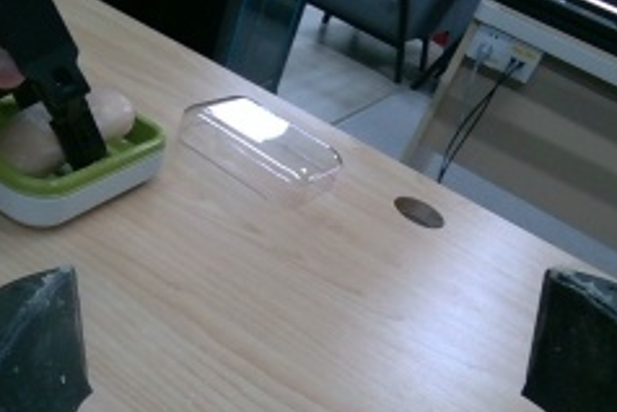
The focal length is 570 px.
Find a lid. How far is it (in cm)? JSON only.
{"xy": [257, 143], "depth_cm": 45.0}
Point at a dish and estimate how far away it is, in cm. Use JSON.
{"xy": [6, 187], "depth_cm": 31.5}
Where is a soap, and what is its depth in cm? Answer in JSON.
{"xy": [40, 138], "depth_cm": 33.0}
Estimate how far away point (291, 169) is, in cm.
43.5
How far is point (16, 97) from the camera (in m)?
0.354
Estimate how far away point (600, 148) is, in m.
1.261
